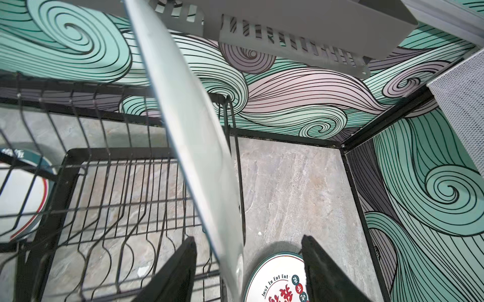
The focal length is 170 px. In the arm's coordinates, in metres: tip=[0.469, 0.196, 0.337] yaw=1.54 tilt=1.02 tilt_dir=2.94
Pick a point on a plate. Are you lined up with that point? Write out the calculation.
Plate: at (276, 283)
Where the gripper would land, going straight down: (207, 253)
Gap right in the image ≈ 0.158 m
Gap up in the image ≈ -0.053 m
Image right, in the arm's axes = (cos(yaw), sin(yaw)) = (cos(1.54), sin(1.54)) = (0.031, 1.000)
Image up, in the arm's axes = (-sin(yaw), cos(yaw)) = (-1.000, 0.031)
Move = gap right · image right + gap up · image up = 0.158 · (0.031, 1.000) + (-0.053) · (-1.000, 0.031) = (0.058, 0.156) m
Goal = tip + move = (0.469, 0.196) + (0.058, 0.156) = (0.527, 0.352) m
Distance to move = √(0.058² + 0.156²) = 0.166 m
Lined up (within 0.02 m)? 0.166 ≥ 0.02, so no
